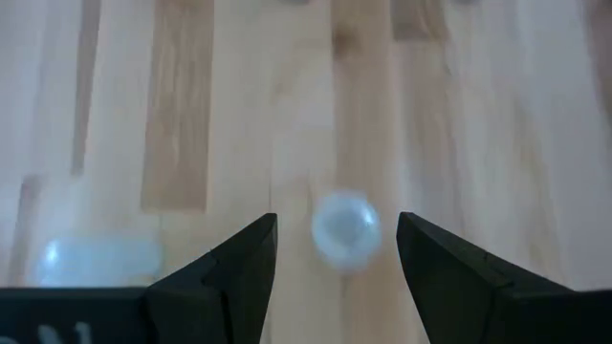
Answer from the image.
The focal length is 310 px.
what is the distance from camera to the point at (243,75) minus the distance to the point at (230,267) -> Depth difference is 15.4cm.
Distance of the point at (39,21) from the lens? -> That's 24.0cm.
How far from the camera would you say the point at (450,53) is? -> 21.4cm, roughly.
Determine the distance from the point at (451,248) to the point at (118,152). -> The distance is about 22.1cm.
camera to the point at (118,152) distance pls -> 21.5cm.
